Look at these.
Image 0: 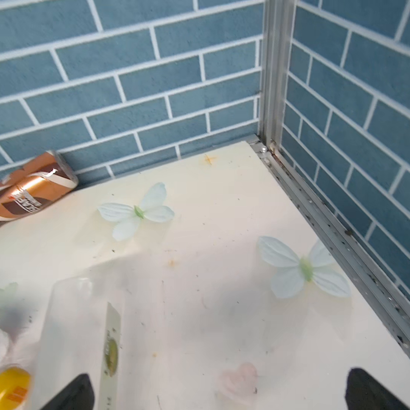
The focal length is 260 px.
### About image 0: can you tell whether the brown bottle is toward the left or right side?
left

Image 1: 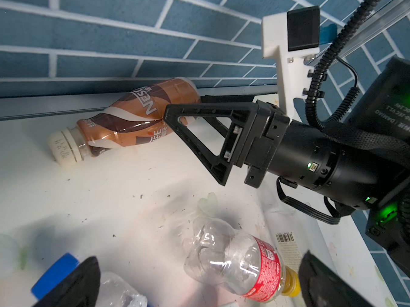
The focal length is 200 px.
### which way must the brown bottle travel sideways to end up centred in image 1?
right

